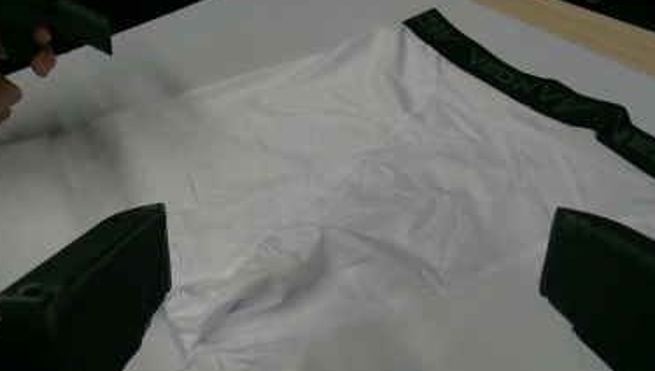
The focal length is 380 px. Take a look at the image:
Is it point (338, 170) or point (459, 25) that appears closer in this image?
point (338, 170)

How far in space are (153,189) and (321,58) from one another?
0.617 feet

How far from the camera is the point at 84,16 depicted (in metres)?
0.245

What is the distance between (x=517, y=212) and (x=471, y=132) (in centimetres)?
7.2

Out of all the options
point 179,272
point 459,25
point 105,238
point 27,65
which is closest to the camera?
point 105,238

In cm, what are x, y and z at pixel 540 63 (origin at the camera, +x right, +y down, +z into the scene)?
(17.8, -10.2, 32.2)

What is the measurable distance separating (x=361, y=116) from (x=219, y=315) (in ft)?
0.594

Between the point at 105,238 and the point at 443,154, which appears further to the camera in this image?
the point at 443,154

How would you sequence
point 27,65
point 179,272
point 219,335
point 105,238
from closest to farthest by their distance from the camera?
point 105,238 → point 219,335 → point 179,272 → point 27,65

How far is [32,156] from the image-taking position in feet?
0.999

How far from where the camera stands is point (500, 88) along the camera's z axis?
0.988ft

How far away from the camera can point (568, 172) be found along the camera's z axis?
0.245 m

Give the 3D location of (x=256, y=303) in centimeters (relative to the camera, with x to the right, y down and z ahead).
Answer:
(-3.8, 6.3, 20.1)

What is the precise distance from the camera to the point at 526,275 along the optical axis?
0.206m

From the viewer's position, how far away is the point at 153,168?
0.289 m

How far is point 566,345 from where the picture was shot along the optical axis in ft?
0.601

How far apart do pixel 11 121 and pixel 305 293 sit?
1.082ft

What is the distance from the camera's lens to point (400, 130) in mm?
285

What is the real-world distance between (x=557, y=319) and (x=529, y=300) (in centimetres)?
1.4

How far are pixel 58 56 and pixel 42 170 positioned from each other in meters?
0.188

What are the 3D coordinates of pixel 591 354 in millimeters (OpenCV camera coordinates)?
(123, 79, 180)

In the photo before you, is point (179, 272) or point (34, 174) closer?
point (179, 272)

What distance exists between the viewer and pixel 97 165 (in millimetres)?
297
